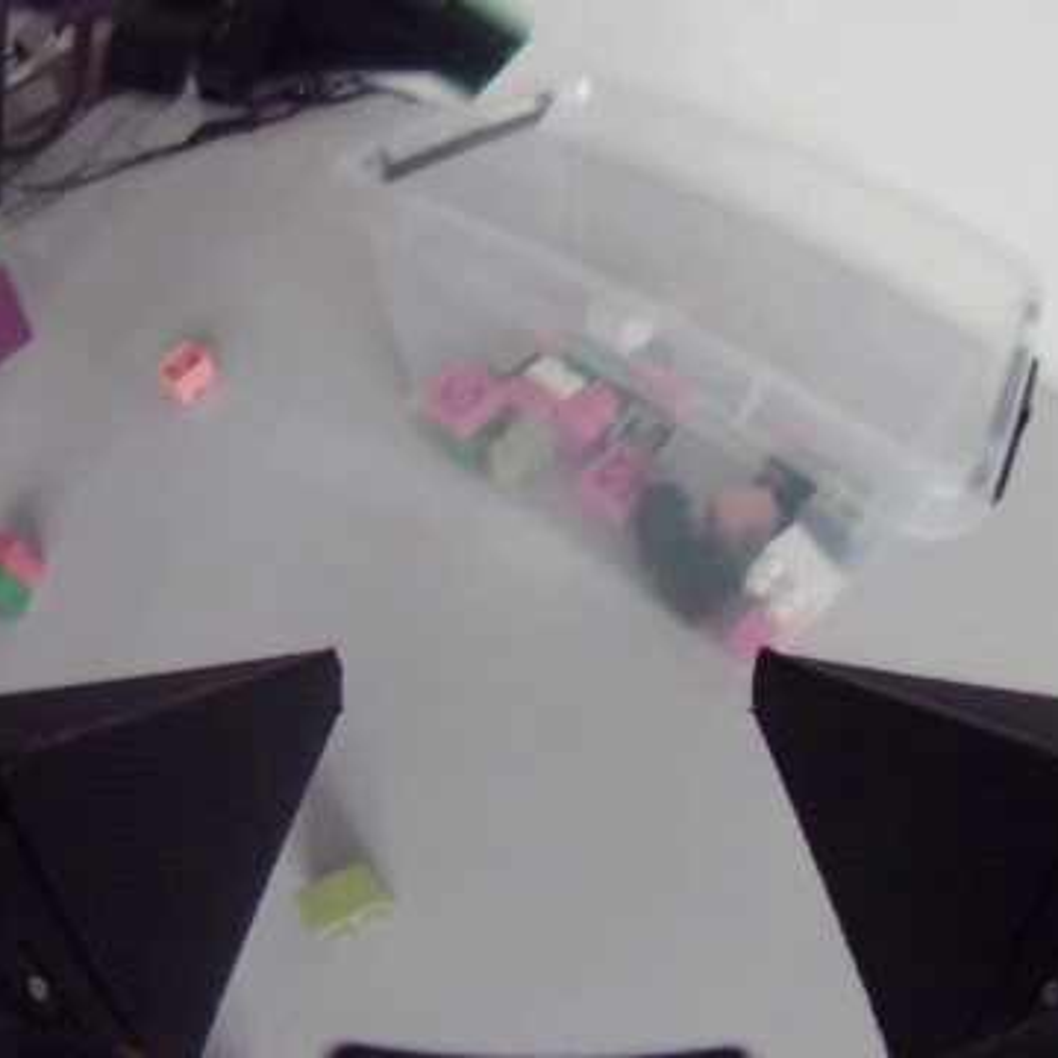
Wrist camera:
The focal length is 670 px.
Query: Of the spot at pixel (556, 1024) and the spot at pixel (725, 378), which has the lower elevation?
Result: spot at pixel (556, 1024)
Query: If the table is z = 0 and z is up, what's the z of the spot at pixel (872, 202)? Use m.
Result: 0.169
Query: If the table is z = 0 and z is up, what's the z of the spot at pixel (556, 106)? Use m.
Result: 0.165
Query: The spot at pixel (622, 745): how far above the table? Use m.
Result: 0.000
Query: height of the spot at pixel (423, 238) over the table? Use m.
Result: 0.170
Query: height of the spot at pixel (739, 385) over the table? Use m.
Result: 0.175
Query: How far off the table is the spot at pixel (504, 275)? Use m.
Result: 0.170
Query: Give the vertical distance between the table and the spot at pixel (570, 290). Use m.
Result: 0.175
